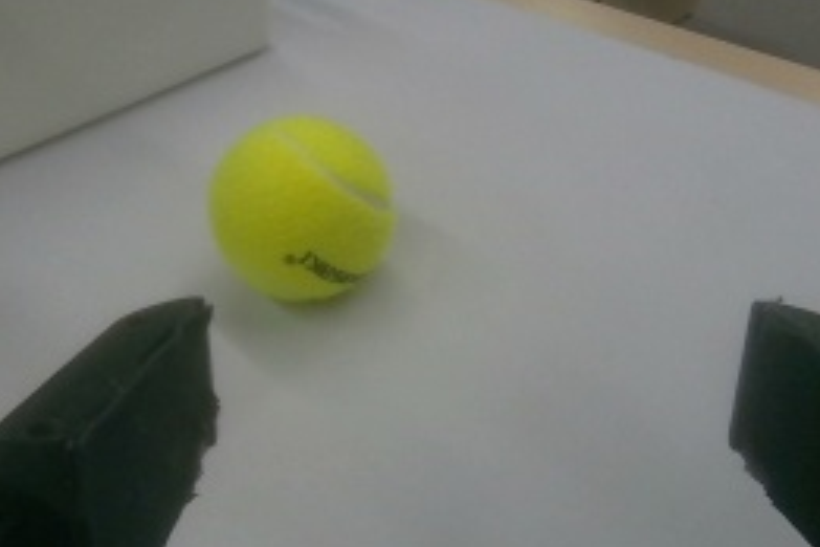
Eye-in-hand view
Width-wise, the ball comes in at 6.3 cm.
